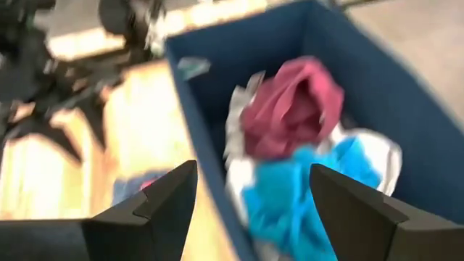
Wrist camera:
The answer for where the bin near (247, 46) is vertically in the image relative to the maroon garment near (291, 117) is up.
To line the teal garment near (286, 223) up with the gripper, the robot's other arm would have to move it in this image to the left.
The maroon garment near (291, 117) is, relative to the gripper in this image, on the right.
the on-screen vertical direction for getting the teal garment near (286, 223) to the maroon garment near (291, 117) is up
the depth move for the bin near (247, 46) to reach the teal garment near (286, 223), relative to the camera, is closer
